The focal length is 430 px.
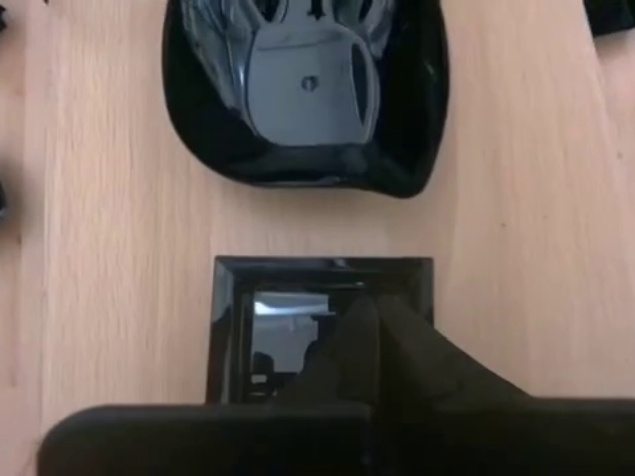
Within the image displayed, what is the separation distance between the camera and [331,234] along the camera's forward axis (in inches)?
5.43

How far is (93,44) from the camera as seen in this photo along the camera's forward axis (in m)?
0.160

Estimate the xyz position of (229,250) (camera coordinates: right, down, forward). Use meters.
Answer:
(-0.028, 0.004, 0.140)

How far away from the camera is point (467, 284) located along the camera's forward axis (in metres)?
0.130

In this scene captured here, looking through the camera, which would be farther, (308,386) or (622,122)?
(622,122)

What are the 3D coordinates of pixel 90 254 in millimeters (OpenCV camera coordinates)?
(-74, 5, 143)

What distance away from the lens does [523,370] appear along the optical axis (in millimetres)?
124

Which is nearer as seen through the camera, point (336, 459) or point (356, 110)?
point (336, 459)

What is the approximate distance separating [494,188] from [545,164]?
0.019 m

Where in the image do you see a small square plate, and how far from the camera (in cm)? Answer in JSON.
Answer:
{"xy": [311, 324], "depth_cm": 12.5}

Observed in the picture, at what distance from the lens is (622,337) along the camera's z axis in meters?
0.123

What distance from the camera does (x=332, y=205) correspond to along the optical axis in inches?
5.50

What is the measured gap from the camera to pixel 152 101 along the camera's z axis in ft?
0.501

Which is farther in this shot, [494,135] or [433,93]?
[494,135]

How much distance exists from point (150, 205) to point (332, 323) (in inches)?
2.86

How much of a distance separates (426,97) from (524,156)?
4.4cm

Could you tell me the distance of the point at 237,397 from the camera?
0.124m

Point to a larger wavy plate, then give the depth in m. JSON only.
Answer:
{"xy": [306, 91], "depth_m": 0.118}

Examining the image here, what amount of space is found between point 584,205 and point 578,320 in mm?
36
